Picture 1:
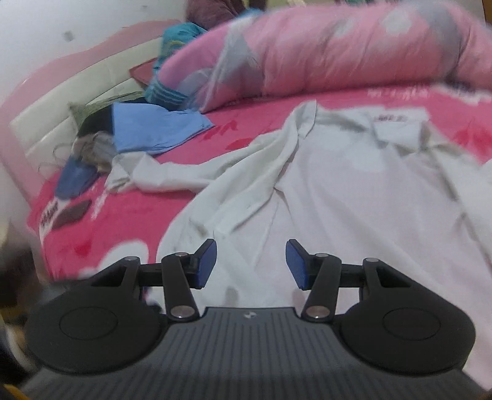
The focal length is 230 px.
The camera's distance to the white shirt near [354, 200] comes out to 26.6 centimeters.
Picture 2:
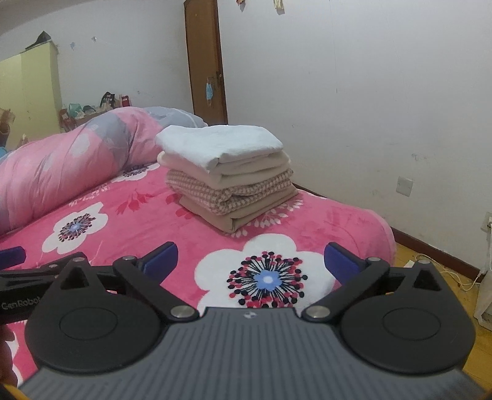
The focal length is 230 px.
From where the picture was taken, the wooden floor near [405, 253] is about 101.3 centimeters away.
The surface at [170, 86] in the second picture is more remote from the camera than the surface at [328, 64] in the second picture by 135.6 centimeters.
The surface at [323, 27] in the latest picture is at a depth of 99.4 centimeters.
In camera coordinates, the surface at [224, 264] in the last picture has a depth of 38.9 centimeters.
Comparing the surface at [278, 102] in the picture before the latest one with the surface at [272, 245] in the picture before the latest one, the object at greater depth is the surface at [278, 102] in the picture before the latest one.
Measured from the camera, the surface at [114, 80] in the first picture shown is 103.6 centimeters away.
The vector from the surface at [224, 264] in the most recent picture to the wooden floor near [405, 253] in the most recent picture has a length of 109.8 centimeters.
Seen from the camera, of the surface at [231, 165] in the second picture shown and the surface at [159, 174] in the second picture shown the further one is the surface at [159, 174] in the second picture shown.
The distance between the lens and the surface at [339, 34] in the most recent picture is 94.5 centimeters.
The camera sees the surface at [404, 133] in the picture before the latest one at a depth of 30.0 centimeters.
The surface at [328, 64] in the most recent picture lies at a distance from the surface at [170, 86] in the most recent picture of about 203.0 centimeters.
